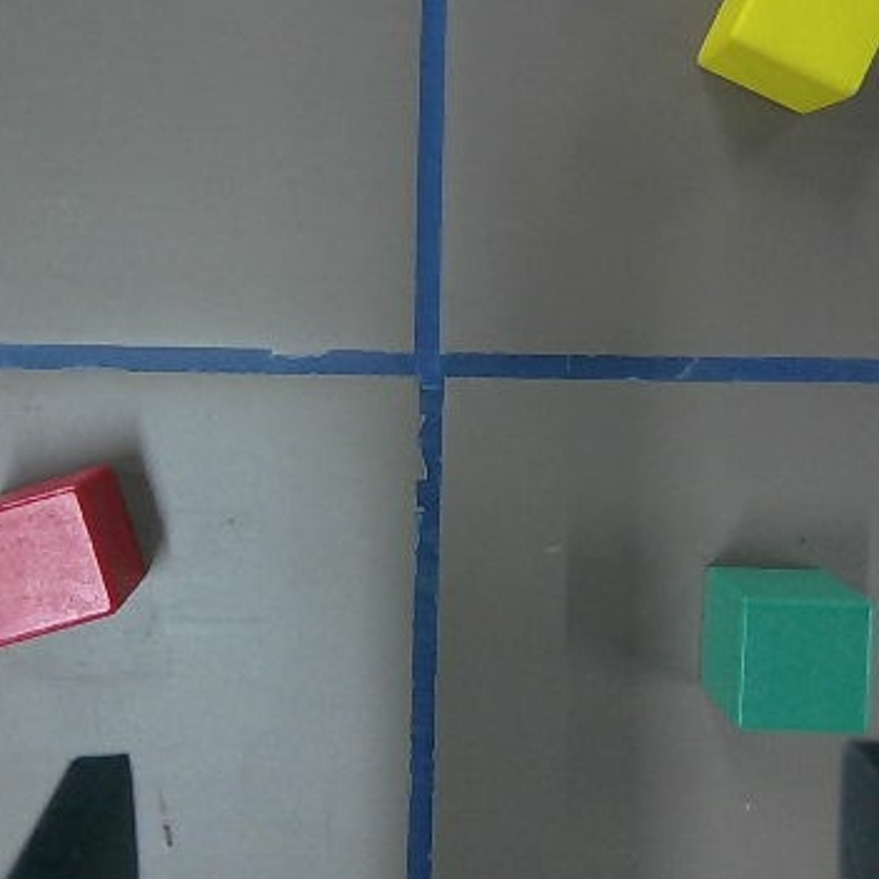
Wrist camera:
1. Please state the horizontal and vertical adjustment that aligns the gripper's axis with the yellow block at [802, 13].
5.2in right; 5.9in up.
2. What is the fingertip distance to the red block at [48, 555]?
11.4in.
3. Does the green block at [787, 648] appear on the left or right relative to the tool tip?
Right.
